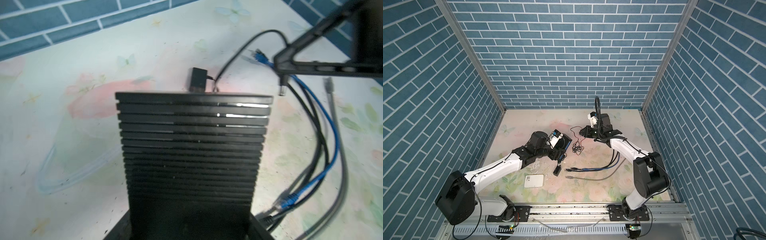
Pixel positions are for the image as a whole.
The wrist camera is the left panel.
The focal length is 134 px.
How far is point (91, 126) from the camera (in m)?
0.259
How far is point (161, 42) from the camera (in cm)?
35.1
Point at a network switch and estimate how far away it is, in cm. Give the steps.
Pixel: (192, 145)
Endpoints: (124, 165), (259, 165)
Apparent span = 259 - 124 = 135 px
True span ≈ 6.3 cm
Depth = focal length * true span / apparent span = 134 * 6.3 / 135 = 6.3 cm
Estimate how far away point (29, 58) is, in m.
0.295
